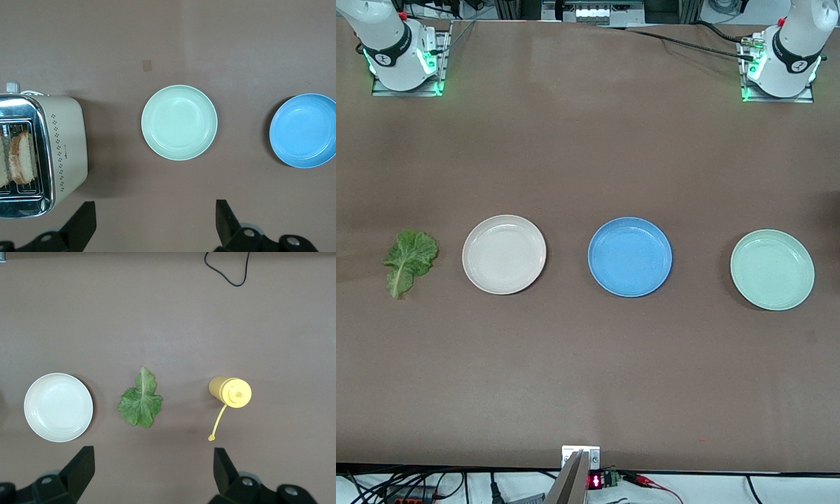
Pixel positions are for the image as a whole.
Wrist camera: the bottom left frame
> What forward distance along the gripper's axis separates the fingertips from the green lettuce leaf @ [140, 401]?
About 41.5 cm
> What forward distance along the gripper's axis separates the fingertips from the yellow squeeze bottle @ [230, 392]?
About 25.6 cm
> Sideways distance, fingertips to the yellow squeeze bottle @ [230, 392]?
Right: 14.0 cm
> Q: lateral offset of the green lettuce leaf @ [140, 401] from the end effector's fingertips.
Left: 6.6 cm
